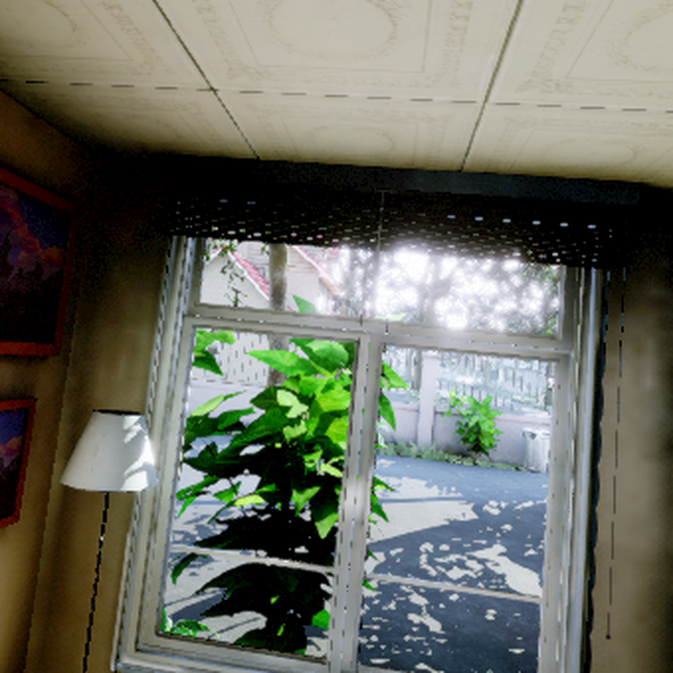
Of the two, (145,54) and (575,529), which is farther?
(575,529)

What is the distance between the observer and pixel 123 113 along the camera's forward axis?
8.64 feet

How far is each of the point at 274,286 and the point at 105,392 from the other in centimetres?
1471

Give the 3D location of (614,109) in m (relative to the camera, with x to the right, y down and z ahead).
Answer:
(0.97, -0.80, 2.18)

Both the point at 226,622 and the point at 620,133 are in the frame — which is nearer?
the point at 620,133

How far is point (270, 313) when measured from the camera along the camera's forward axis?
128 inches

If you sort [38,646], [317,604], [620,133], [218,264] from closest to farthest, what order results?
1. [620,133]
2. [38,646]
3. [317,604]
4. [218,264]

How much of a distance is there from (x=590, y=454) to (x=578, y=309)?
676 mm

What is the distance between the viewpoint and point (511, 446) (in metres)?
16.3

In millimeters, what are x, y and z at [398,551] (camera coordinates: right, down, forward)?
(723, 2511, 7830)

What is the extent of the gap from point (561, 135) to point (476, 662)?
4.23 metres

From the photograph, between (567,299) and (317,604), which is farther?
(317,604)

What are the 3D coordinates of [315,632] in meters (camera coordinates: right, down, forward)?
(-0.18, 2.35, 5.34)

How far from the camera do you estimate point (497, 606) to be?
638 cm

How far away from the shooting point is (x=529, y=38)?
1749 mm

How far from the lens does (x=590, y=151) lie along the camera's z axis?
2605 millimetres

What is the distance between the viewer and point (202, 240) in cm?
330

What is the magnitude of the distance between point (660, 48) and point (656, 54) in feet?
0.12

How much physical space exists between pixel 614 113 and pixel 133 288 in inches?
93.3

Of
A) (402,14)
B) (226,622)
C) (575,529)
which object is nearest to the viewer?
(402,14)

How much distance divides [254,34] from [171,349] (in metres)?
1.79

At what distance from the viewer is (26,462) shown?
2.93 meters

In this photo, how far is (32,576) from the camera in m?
3.21
